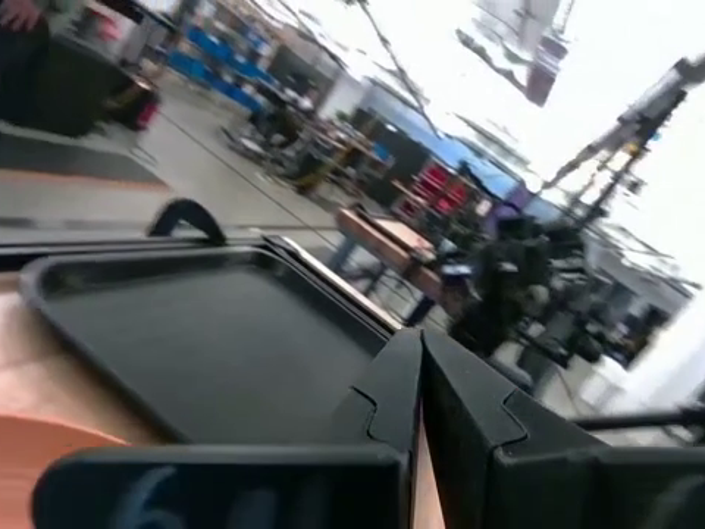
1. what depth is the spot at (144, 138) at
around 4.147 m
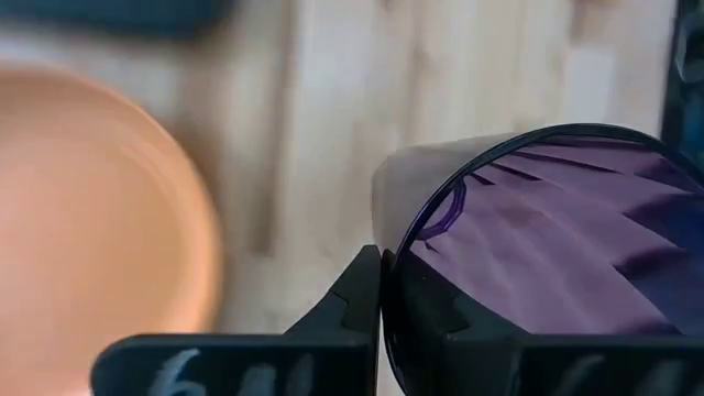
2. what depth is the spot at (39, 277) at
around 0.254 m
